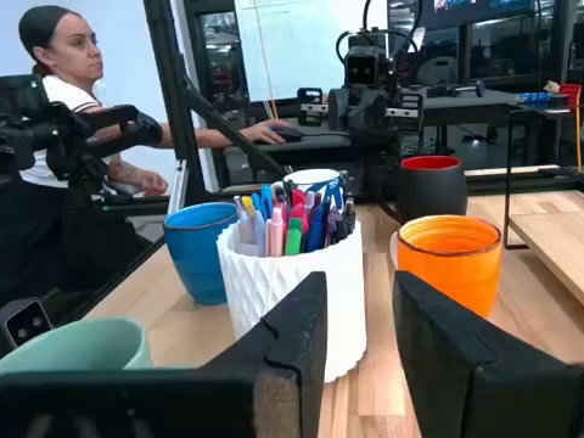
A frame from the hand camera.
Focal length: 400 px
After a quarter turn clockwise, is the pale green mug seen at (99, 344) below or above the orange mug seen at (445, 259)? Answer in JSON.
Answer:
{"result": "above"}
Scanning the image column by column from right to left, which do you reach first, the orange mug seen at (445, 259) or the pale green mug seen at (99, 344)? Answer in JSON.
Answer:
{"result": "the orange mug"}
